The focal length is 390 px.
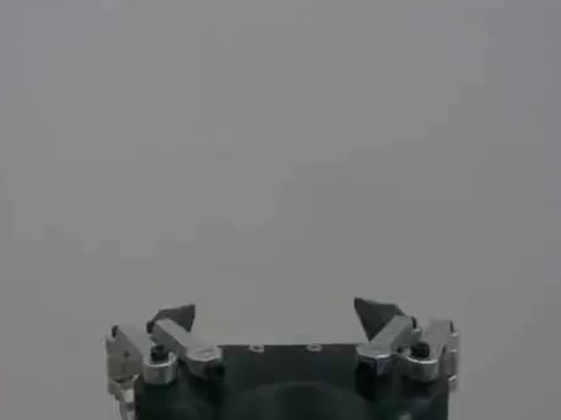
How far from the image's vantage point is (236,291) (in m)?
0.542

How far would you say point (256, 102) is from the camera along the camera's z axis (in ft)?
1.811

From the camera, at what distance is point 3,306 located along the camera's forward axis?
0.539 metres

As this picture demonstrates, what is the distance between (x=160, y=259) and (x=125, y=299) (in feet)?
0.247

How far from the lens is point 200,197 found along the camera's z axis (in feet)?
1.796

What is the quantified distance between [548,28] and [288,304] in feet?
1.729

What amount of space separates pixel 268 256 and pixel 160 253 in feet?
0.501

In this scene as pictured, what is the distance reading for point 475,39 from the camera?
0.561 metres

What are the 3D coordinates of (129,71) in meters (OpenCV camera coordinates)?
(-0.216, -0.198, 0.548)

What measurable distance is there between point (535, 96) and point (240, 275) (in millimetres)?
481

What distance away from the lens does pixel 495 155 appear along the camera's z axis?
55.9 centimetres

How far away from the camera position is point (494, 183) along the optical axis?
0.552 metres

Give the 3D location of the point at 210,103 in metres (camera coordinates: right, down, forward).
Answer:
(-0.099, -0.150, 0.551)

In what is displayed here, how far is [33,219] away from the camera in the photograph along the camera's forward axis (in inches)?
21.40

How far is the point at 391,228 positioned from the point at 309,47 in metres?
0.278

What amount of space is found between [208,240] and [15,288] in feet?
0.960

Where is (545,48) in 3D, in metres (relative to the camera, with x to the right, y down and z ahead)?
(0.369, -0.224, 0.565)

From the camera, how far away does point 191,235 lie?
21.45 inches
